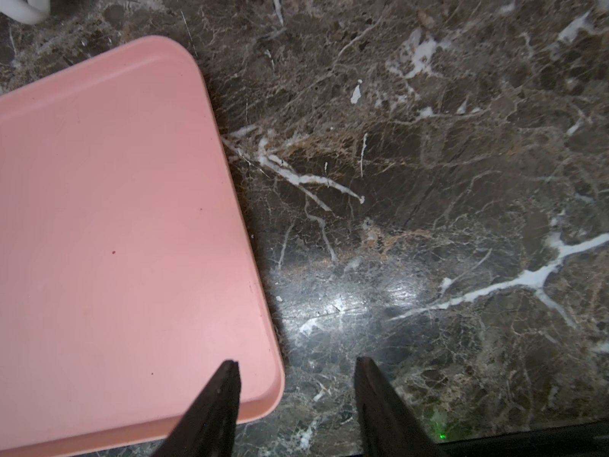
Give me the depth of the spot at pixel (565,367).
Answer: About 18.7 centimeters.
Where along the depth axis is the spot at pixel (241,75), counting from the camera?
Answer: Its depth is about 18.0 centimeters.
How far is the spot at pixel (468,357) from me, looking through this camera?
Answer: The camera is 19.1 centimeters from the spot at pixel (468,357).
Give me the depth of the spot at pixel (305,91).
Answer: Depth: 17.8 centimeters.
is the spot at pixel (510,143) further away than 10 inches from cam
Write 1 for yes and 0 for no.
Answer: 0
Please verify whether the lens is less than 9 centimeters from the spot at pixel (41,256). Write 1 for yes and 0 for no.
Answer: 0
